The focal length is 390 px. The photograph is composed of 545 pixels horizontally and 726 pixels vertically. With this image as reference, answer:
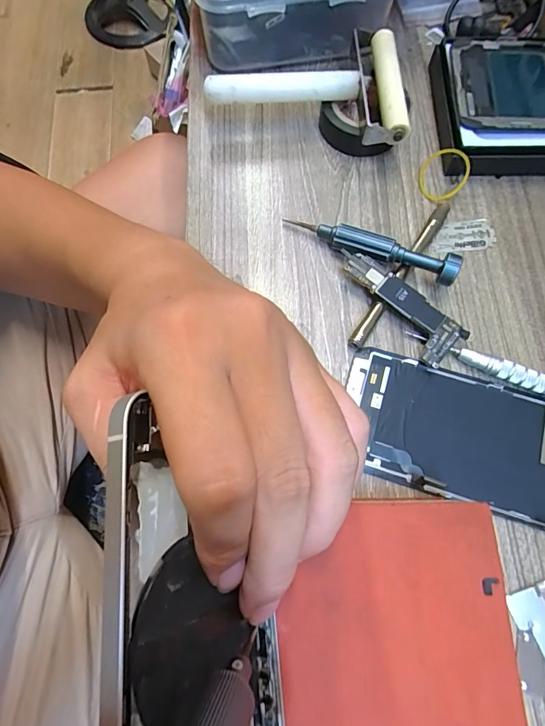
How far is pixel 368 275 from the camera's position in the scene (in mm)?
226

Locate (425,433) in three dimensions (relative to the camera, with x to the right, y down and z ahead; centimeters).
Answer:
(8.3, 3.8, 21.2)

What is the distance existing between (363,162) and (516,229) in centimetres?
10.6

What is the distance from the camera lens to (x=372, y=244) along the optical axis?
22.7 centimetres

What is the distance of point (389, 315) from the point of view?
0.230 meters

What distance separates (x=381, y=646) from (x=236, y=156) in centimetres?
28.5

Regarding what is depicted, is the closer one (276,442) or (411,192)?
(276,442)

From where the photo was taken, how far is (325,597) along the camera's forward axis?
15.3 centimetres

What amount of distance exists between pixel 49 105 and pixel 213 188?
1.422 meters

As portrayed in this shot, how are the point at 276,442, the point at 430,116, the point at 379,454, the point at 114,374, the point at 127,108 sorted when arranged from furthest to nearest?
the point at 127,108, the point at 430,116, the point at 379,454, the point at 114,374, the point at 276,442

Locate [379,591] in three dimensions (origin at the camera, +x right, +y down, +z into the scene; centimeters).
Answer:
(4.2, 9.0, 15.3)

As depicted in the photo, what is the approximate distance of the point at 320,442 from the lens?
5.07 inches

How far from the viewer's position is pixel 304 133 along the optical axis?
27.2 cm

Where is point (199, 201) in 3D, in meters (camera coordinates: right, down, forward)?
(-0.048, -0.106, 0.255)

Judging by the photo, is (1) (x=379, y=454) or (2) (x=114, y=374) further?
(1) (x=379, y=454)

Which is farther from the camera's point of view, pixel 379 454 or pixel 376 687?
pixel 379 454

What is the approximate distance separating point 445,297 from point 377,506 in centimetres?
13.5

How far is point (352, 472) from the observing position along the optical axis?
0.129 metres

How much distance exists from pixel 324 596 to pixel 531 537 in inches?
4.60

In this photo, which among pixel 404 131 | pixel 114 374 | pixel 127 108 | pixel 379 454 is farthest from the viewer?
pixel 127 108

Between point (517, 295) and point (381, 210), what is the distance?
0.097 meters

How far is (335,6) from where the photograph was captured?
25.0 centimetres

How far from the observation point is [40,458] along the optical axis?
0.359m
